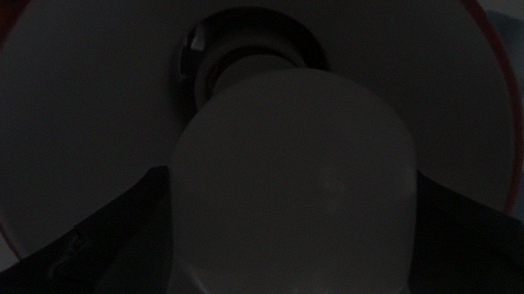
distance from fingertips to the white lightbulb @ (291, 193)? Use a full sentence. The Euclidean distance from the gripper fingertips to the white lightbulb @ (291, 193) is 0.018m.
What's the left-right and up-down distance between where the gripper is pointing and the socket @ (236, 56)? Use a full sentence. The in-plane displacement between the gripper axis and the socket @ (236, 56) amounts to 0.012m left and 0.022m up.
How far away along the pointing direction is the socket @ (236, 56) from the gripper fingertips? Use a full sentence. To be level with the socket @ (236, 56), the gripper must still advance 0.037m.
